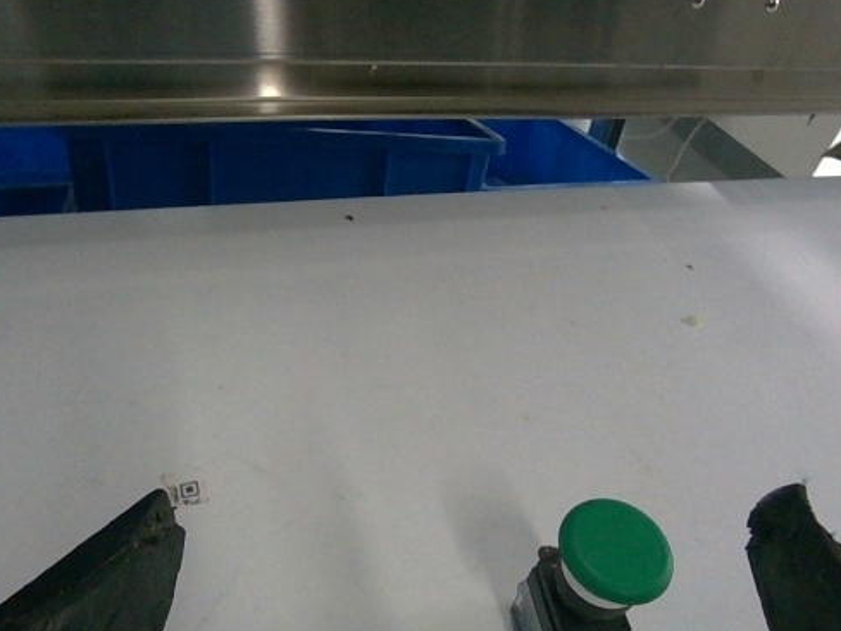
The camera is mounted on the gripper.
Measured only along the gripper's pointing direction, how far away from the fingertips is the green button?
Answer:
8 centimeters.
Exercise: find the lateral displacement from the fingertips to the green button.
Answer:
Right 6 centimeters.
Up or down, in the image from the gripper's camera, to point the fingers at the green button?
Answer:
Down.
